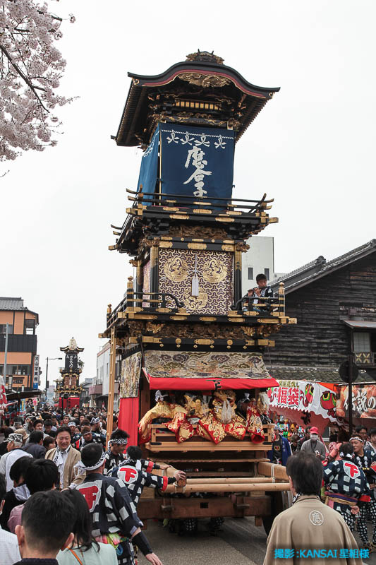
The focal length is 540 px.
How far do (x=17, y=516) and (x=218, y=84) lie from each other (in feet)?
42.6

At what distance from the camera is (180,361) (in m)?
13.3

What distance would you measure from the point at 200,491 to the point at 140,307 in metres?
4.57

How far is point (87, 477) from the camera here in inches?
211

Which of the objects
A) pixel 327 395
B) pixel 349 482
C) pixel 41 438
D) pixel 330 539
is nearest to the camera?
pixel 330 539

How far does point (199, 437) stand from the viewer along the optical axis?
38.7 feet

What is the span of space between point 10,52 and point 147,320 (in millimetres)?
7346

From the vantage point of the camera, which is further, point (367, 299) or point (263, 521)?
point (367, 299)

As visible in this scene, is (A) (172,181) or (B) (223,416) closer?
(B) (223,416)

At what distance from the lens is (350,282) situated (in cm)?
2827

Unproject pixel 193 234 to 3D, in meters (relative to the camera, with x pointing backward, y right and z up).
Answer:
(-14.90, 0.15, 1.30)

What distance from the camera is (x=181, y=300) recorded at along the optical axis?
1452cm

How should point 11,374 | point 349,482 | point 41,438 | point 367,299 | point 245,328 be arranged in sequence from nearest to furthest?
point 349,482
point 41,438
point 245,328
point 367,299
point 11,374

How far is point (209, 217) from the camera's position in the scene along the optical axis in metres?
14.7

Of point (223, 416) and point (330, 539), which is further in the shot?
point (223, 416)

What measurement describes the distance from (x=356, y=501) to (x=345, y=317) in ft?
63.6

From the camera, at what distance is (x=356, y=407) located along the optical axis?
53.2ft

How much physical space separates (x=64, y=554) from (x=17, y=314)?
68.2 meters

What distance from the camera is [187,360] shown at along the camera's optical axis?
13344mm

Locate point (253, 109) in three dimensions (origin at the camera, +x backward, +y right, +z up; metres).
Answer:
(-16.72, 2.01, 5.29)

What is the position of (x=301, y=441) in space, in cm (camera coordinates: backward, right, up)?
(-1501, 313, -438)

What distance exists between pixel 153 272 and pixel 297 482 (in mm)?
10899

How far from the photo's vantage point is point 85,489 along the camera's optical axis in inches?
206
